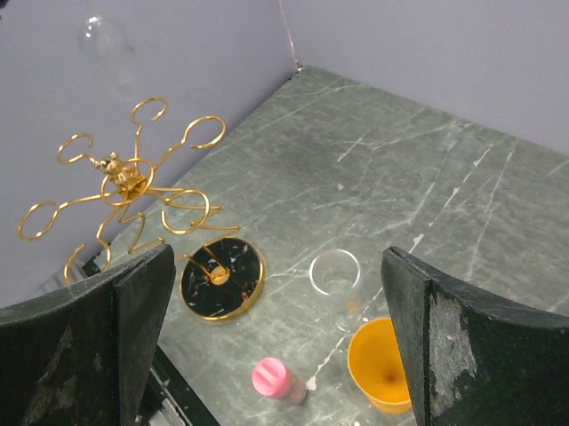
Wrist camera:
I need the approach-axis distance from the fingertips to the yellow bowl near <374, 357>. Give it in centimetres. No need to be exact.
Close to 5 centimetres.
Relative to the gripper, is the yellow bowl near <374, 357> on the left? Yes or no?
no
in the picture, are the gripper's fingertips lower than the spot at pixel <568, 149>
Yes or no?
Yes.
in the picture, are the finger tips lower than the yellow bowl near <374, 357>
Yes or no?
No.
